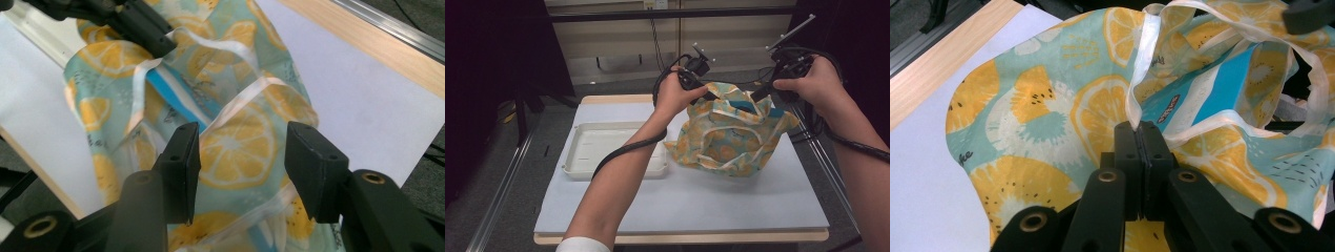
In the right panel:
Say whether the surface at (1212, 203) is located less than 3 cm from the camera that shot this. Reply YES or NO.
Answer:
NO
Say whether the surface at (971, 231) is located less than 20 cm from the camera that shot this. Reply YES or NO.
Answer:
NO
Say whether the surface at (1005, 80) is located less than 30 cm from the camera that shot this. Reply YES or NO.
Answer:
YES
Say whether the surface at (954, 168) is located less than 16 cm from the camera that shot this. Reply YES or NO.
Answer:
NO
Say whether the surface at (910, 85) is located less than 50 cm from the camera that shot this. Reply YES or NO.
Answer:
YES
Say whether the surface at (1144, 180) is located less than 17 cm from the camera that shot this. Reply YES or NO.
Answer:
YES
